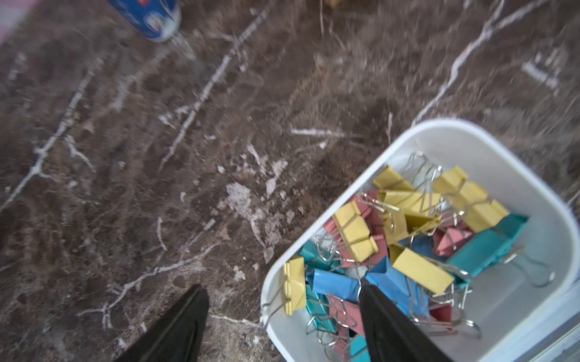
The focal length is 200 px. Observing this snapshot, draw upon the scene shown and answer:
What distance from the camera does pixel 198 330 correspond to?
84 millimetres

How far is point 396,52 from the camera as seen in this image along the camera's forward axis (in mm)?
240

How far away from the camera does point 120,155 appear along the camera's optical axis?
28.2cm

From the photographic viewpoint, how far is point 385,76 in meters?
0.240

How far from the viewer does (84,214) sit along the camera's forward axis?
0.285 metres

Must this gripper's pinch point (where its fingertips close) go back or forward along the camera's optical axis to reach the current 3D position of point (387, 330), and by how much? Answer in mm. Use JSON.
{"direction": "back", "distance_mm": 18}

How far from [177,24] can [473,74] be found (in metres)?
0.371

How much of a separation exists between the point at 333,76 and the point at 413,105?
0.324 ft

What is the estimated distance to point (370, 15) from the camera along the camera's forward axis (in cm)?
24.6

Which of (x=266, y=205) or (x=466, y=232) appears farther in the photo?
(x=266, y=205)

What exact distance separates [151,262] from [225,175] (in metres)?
0.147

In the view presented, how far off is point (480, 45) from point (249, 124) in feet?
0.909

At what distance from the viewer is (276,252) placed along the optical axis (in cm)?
24.8

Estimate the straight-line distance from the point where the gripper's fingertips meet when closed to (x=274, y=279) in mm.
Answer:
96

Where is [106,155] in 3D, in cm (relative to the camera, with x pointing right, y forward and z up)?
(-24.9, 28.5, 3.3)

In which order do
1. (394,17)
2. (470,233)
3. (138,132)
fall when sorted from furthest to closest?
(138,132) > (394,17) > (470,233)

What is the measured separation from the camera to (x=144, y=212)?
27.3 centimetres

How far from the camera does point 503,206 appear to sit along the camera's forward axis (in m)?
0.186

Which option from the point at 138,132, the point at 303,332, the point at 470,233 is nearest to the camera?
the point at 470,233

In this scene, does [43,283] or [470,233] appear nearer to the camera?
[470,233]

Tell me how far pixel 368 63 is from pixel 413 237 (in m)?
0.191

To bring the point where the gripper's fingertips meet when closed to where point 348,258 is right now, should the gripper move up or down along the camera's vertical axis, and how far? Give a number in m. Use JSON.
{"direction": "down", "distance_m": 0.027}

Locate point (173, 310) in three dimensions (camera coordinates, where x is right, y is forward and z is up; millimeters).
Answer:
(-40, 73, -44)

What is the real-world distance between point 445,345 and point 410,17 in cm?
32.1

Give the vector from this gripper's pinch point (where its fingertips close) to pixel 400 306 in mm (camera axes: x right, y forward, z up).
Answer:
(102, 81, -53)

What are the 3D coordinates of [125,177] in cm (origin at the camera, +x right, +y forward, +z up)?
(-21.7, 27.9, 0.4)

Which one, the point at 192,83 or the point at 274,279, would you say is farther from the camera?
the point at 192,83
